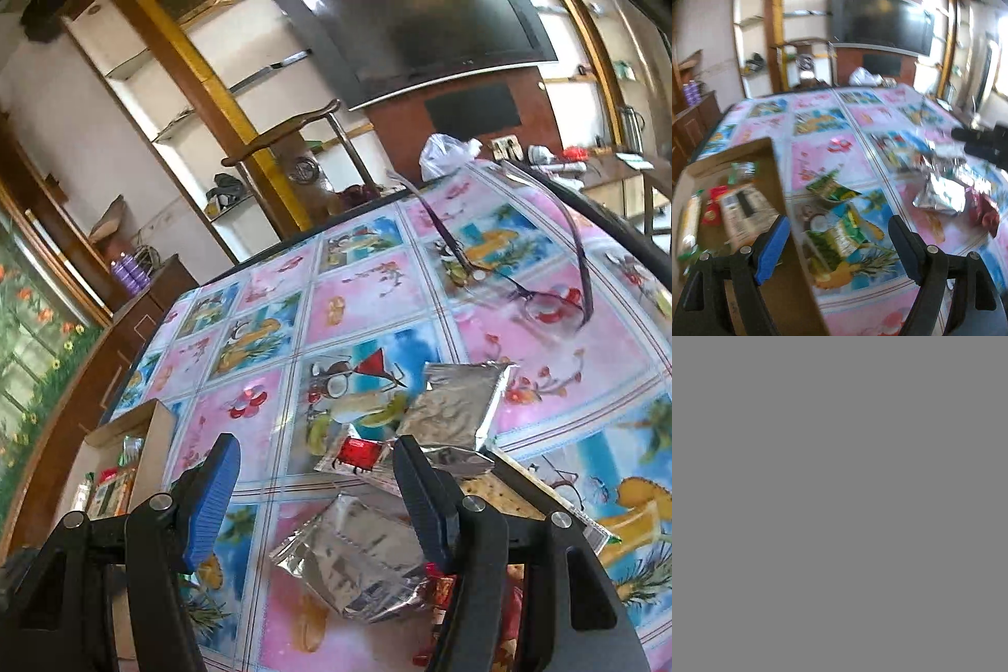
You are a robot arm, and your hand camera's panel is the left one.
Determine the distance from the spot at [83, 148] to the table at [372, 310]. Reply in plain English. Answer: Roughly 1983 millimeters in a straight line.
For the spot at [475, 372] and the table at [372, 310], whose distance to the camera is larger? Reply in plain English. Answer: That's the table at [372, 310].
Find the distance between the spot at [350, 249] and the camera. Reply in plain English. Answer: Maybe 461 millimeters.
